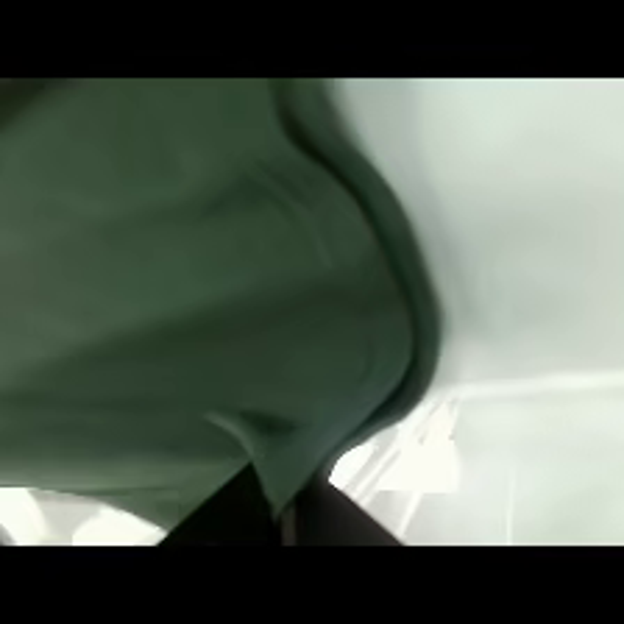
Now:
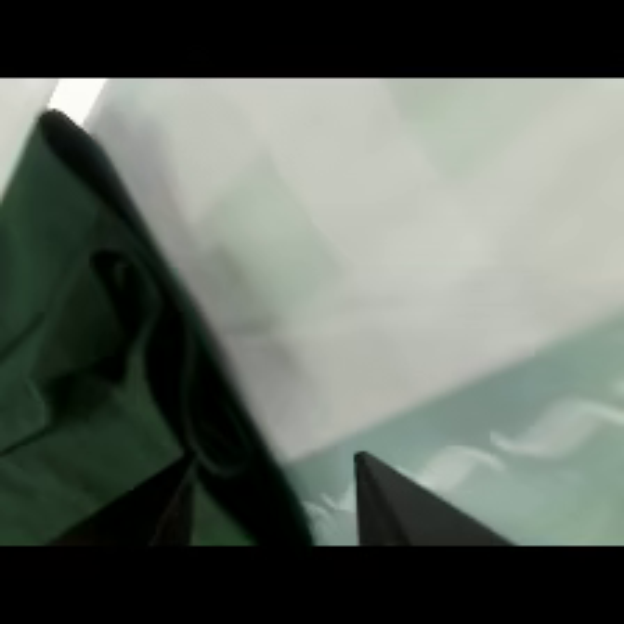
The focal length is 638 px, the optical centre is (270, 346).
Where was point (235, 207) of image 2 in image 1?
out of view
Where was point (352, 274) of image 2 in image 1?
out of view
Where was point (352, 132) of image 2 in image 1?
out of view
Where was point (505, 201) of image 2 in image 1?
out of view
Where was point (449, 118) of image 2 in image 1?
out of view
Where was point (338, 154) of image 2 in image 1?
out of view
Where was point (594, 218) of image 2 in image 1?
out of view
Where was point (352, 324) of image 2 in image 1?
out of view
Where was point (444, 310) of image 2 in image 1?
out of view
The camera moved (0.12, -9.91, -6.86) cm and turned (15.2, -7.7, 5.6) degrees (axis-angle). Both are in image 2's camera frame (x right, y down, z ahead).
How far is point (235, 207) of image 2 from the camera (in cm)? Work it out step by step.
Same point in image 1: out of view, so can't triangulate
Depth ≈ 21.3 cm
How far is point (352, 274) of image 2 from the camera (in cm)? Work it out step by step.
Same point in image 1: out of view, so can't triangulate
Depth ≈ 19.2 cm
